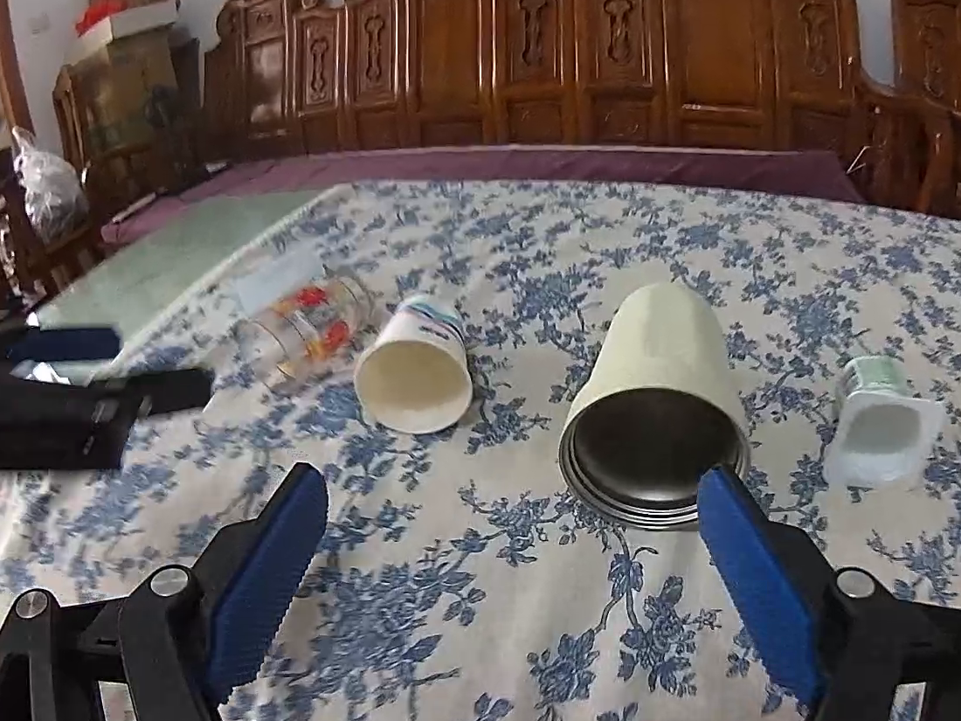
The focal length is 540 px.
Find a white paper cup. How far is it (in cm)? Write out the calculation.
Position in the image: (411, 377)
Edges: (354, 375), (466, 357)
Size in the image = √((466 - 354)² + (375 - 357)²) = 113 px
Physical size ≈ 7.0 cm
Depth = focal length × physical size / size in the image = 540 × 7.0 / 113 = 33.5 cm
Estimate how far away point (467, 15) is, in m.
1.273
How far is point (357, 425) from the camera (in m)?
0.351
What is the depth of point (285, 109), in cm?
158.1
